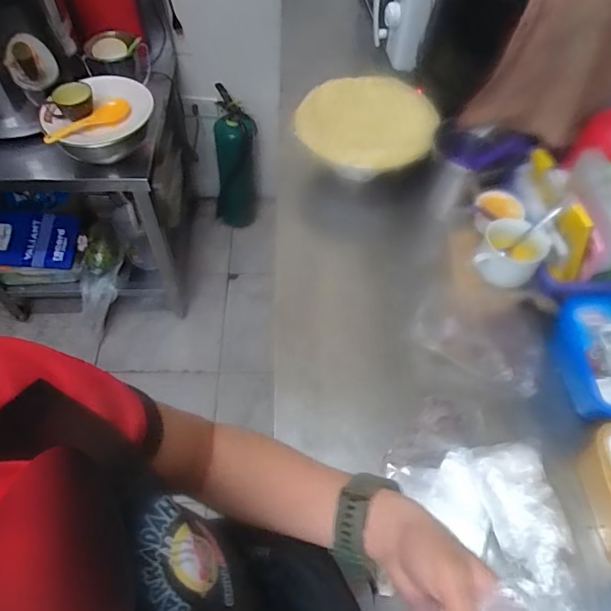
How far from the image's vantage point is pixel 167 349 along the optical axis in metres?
1.53

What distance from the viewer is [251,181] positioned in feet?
5.58

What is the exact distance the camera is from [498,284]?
0.73 m

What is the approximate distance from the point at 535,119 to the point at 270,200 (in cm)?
108.4

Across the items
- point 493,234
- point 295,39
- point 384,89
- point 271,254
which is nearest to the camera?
point 493,234

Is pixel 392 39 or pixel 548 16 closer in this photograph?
pixel 548 16

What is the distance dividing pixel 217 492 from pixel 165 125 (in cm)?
132.1

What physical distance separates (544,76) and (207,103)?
43.92 inches

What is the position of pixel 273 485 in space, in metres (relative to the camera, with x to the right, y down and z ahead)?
(-0.028, 0.159, 0.434)

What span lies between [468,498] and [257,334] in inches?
41.26

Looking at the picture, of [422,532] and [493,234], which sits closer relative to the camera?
[422,532]

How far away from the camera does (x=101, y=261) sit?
1476 millimetres

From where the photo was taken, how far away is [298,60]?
1.29m

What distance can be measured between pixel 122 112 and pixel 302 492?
983 mm

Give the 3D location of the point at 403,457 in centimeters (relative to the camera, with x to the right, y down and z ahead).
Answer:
(12.3, 19.1, 62.1)

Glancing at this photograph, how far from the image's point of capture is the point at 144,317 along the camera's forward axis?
1539 millimetres

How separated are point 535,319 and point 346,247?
0.32m

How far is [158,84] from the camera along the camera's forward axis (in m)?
1.39

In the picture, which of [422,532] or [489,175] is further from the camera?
[489,175]

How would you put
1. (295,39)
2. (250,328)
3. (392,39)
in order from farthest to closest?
1. (250,328)
2. (295,39)
3. (392,39)

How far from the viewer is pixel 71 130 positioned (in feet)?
3.45

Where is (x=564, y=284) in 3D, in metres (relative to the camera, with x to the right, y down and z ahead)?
(0.375, -0.030, 0.715)

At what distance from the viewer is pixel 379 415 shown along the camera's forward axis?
0.65 metres
